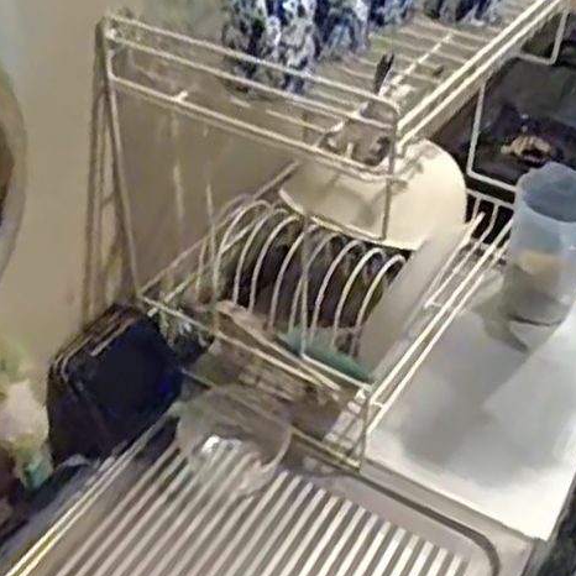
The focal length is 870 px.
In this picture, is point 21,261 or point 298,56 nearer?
point 298,56

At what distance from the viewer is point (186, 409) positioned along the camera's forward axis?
3.136 feet

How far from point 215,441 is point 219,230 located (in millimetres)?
279

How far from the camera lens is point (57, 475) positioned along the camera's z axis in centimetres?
91.5

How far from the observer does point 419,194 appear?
97.1 cm

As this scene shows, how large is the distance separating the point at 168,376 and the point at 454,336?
0.339 metres

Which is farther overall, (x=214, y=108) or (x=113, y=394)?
(x=113, y=394)

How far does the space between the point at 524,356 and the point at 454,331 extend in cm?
9.5

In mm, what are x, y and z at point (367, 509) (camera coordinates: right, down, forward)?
(81, 224, 891)

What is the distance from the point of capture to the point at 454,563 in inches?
34.08

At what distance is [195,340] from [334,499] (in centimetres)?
22.5

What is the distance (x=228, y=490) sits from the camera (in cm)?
91.0

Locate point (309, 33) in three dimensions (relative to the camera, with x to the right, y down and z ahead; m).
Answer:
(0.019, -0.219, 0.748)

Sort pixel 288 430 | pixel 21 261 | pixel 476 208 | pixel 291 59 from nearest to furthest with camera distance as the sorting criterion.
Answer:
pixel 291 59
pixel 21 261
pixel 288 430
pixel 476 208

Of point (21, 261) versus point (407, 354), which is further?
point (407, 354)

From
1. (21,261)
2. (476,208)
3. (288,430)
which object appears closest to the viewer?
(21,261)

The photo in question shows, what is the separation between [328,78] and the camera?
0.774 m

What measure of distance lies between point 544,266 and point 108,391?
515 millimetres

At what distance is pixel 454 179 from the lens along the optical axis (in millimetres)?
1025

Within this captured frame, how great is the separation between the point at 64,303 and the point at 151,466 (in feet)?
0.644

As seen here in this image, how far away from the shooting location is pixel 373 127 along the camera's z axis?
68.5cm

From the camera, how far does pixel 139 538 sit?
90.8 centimetres

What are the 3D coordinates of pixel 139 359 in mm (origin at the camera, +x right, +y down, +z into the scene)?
(-160, 76, 947)
